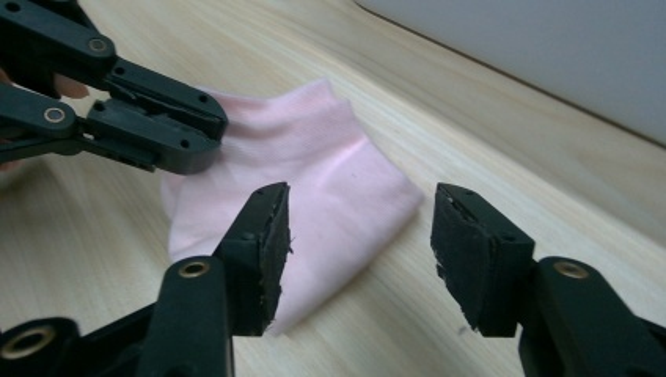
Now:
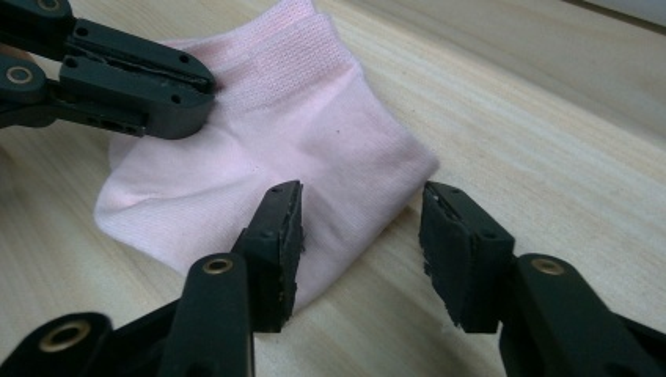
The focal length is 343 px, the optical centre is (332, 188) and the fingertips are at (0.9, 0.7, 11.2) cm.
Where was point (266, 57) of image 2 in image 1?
[303, 122]
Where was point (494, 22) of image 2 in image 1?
[470, 97]
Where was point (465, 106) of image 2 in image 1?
[440, 161]
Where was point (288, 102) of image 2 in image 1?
[315, 157]
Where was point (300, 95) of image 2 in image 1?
[325, 153]
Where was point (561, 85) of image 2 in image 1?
[516, 151]
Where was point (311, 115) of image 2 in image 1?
[331, 167]
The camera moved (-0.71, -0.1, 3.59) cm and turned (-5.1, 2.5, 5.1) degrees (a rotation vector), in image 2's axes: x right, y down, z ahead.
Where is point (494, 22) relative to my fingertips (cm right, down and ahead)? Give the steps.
In image 1: (470, 97)
Lens distortion: small
Corrected for the turn = (470, 97) rotated by (5.1, -2.5, -5.1) degrees = (447, 54)
Disparity in x = 447 - 494 = -47 px
Pixels from centre = 447 - 332 = 115 px
Depth = (focal length * move right - pixels from centre * move ahead) / disparity = (343 * (-0.71) - 115 * 3.59) / (-47) = (-243.53 - 412.85) / (-47) = -656.38 / (-47) = 14.0 cm
Right of the camera = (x - centre x) * depth / focal length = (494 - 332) * 14.0 / 343 = 6.6 cm
Down from the camera = (y - centre y) * depth / focal length = (22 - 188) * 14.0 / 343 = -6.8 cm
Offset = (right, down, depth) - fingertips = (6.6, -6.8, 14.0) - (0.9, 0.7, 11.2) = (5.7, -7.5, 2.8) cm
If I closed now, would that point be between the fingertips? no
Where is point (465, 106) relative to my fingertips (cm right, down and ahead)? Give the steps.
In image 1: (440, 161)
Lens distortion: small
Corrected for the turn = (440, 161) rotated by (5.1, -2.5, -5.1) degrees = (421, 122)
Disparity in x = 421 - 465 = -44 px
Pixels from centre = 421 - 332 = 89 px
Depth = (focal length * move right - pixels from centre * move ahead) / disparity = (343 * (-0.71) - 89 * 3.59) / (-44) = (-243.53 - 319.51) / (-44) = -563.04 / (-44) = 12.8 cm
Right of the camera = (x - centre x) * depth / focal length = (465 - 332) * 12.8 / 343 = 5.0 cm
Down from the camera = (y - centre y) * depth / focal length = (106 - 188) * 12.8 / 343 = -3.1 cm
Offset = (right, down, depth) - fingertips = (5.0, -3.1, 12.8) - (0.9, 0.7, 11.2) = (4.1, -3.8, 1.6) cm
If I closed now, would that point be between the fingertips? no
